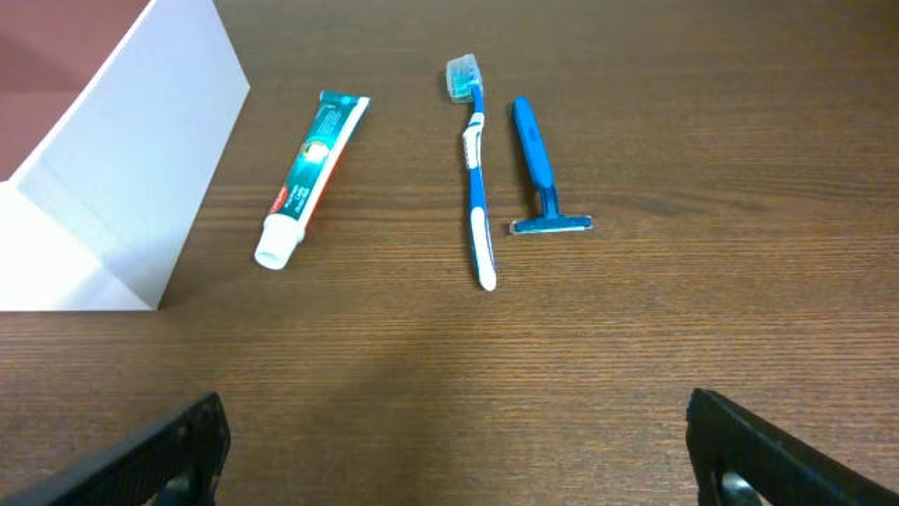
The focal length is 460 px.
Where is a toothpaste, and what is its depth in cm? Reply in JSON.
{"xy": [342, 107], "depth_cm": 31.0}
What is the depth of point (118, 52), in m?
0.21
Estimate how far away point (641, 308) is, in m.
0.23
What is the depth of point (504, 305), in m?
0.23
